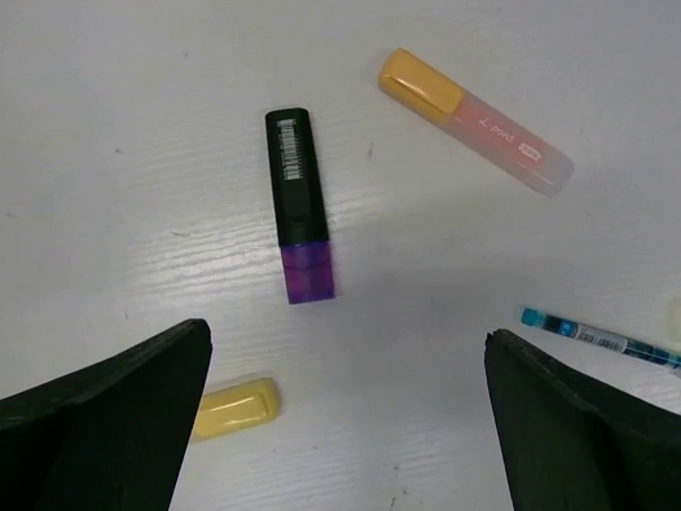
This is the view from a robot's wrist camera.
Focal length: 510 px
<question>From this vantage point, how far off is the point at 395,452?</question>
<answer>28.9 centimetres</answer>
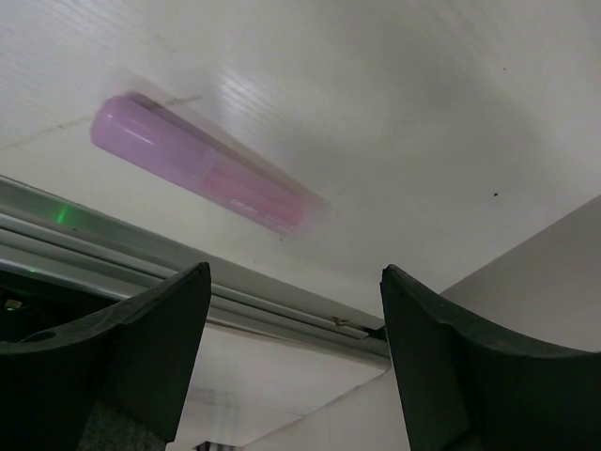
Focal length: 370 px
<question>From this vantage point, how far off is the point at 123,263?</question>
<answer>23.5 centimetres</answer>
